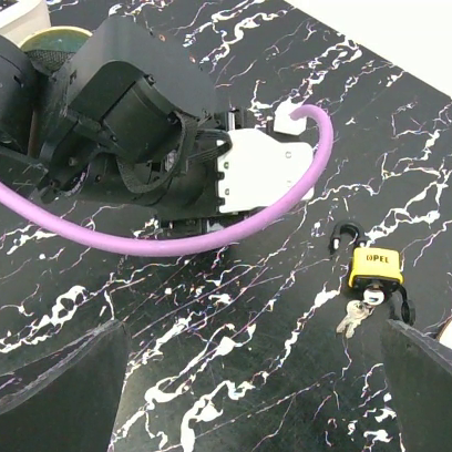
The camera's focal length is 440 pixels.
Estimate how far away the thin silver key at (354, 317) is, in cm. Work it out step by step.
Actual span ≈ 3.9 cm
Edge pixels: (345, 336), (362, 302)
Span in the image = sqrt((362 - 345)^2 + (336 - 302)^2) = 38 px
Depth = focal length * actual span / span in the image = 440 * 3.9 / 38 = 45.2 cm
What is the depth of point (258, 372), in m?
0.399
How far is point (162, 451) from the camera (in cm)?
36.5
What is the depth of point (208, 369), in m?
0.398
